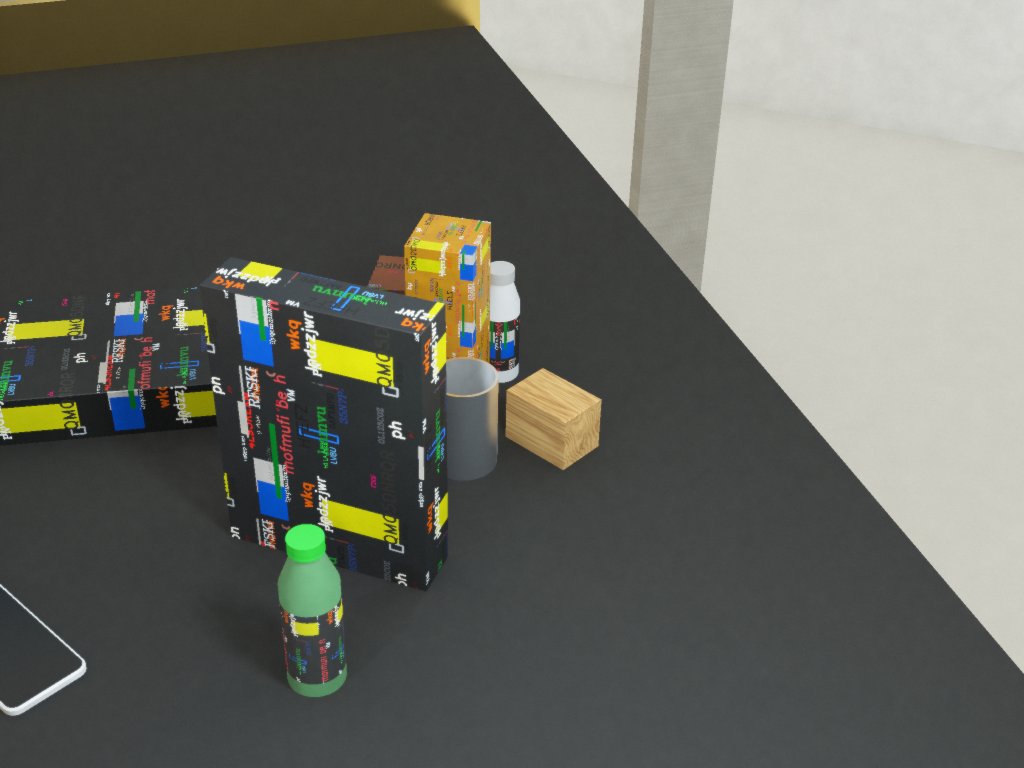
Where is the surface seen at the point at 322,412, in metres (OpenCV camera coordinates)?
(-0.160, 0.024, 1.172)

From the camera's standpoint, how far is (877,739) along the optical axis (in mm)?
1120

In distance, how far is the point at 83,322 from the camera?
4.913ft

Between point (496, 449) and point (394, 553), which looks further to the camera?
point (496, 449)

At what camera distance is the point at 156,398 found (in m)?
1.409

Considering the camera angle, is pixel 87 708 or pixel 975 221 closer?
pixel 87 708

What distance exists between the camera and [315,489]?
4.025ft

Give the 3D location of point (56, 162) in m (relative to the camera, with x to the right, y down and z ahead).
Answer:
(-0.631, -0.307, 1.927)

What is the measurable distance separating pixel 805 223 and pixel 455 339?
245.1 cm

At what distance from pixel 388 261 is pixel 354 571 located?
44.7 cm

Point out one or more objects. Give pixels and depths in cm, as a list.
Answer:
- mug (471, 418): 133.5 cm

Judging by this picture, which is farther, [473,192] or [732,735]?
[473,192]

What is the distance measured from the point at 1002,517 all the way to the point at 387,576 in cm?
181.0

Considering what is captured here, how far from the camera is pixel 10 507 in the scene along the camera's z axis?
52.43 inches

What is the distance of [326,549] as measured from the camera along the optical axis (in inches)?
49.79

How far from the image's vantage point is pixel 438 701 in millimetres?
1144

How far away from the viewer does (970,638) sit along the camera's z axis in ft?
3.983

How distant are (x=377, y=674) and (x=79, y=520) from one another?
0.353 m
